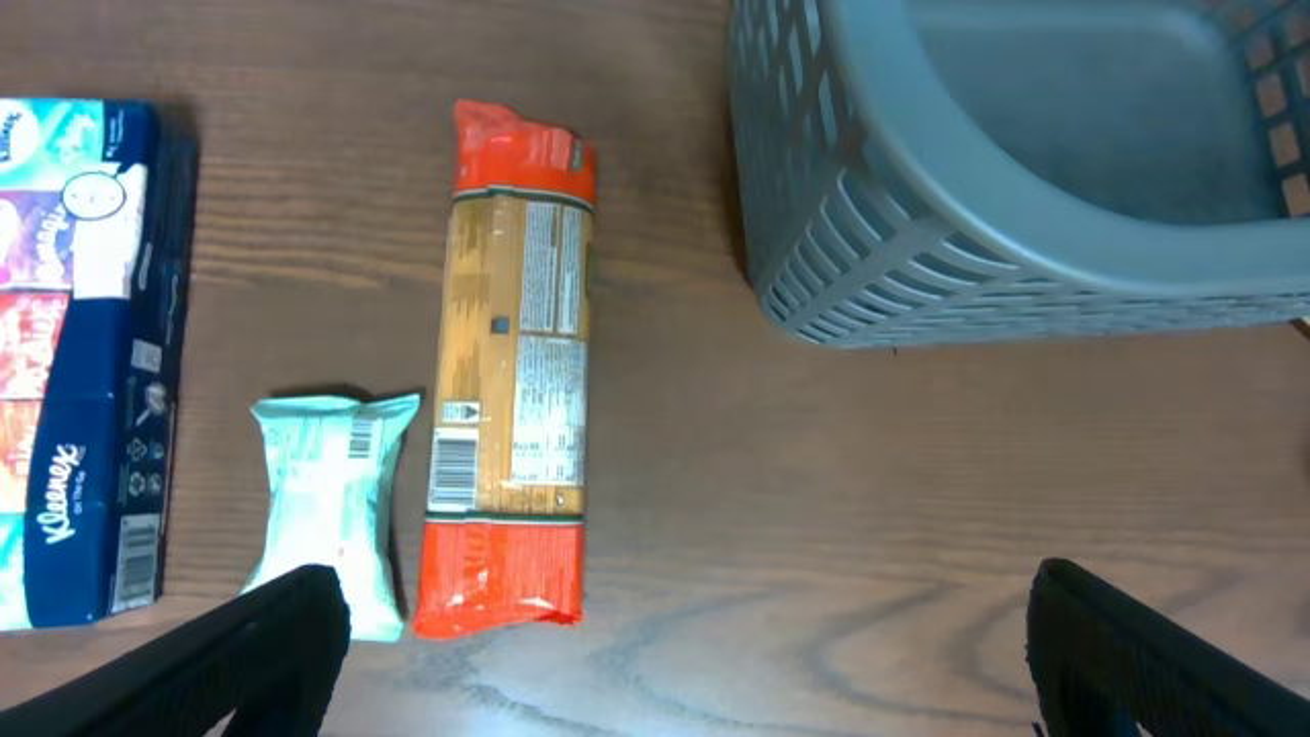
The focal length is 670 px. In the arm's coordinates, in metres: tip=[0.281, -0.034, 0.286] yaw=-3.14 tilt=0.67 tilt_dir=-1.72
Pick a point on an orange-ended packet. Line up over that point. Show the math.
Orange-ended packet: at (516, 369)
Spot straight below the gripper: (593, 533)
Gap right in the image ≈ -0.045 m
Gap up in the image ≈ 0.086 m
Image right, in the arm's axes = (cos(yaw), sin(yaw)) = (cos(-3.14), sin(-3.14)) = (-1.000, -0.002)
Image up, in the arm's axes = (-sin(yaw), cos(yaw)) = (0.002, -1.000)
Move = gap right × image right + gap up × image up = -0.045 × (-1.000, -0.002) + 0.086 × (0.002, -1.000) = (0.045, -0.086) m
New position = tip + move = (0.281, -0.034) + (0.045, -0.086) = (0.326, -0.120) m
Distance to move = √(0.045² + (-0.086)²) = 0.097 m
Lined up already (within 0.02 m)? 0.097 ≥ 0.02, so no
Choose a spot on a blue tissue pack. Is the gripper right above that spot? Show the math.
Blue tissue pack: at (82, 471)
Spot straight below the gripper: (593, 533)
Gap right in the image ≈ -0.241 m
Gap up in the image ≈ 0.026 m
Image right, in the arm's axes = (cos(yaw), sin(yaw)) = (cos(-3.14), sin(-3.14)) = (-1.000, -0.002)
Image up, in the arm's axes = (-sin(yaw), cos(yaw)) = (0.002, -1.000)
Move = gap right × image right + gap up × image up = -0.241 × (-1.000, -0.002) + 0.026 × (0.002, -1.000) = (0.241, -0.026) m
New position = tip + move = (0.281, -0.034) + (0.241, -0.026) = (0.522, -0.060) m
Distance to move = √(0.241² + (-0.026)²) = 0.242 m
Lined up (within 0.02 m)? 0.242 ≥ 0.02, so no
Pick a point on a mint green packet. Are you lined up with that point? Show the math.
Mint green packet: at (330, 502)
Spot straight below the gripper: (593, 533)
Gap right in the image ≈ -0.135 m
Gap up in the image ≈ 0.014 m
Image right, in the arm's axes = (cos(yaw), sin(yaw)) = (cos(-3.14), sin(-3.14)) = (-1.000, -0.002)
Image up, in the arm's axes = (-sin(yaw), cos(yaw)) = (0.002, -1.000)
Move = gap right × image right + gap up × image up = -0.135 × (-1.000, -0.002) + 0.014 × (0.002, -1.000) = (0.135, -0.014) m
New position = tip + move = (0.281, -0.034) + (0.135, -0.014) = (0.416, -0.048) m
Distance to move = √(0.135² + (-0.014)²) = 0.136 m
Lined up (within 0.02 m)? 0.136 ≥ 0.02, so no
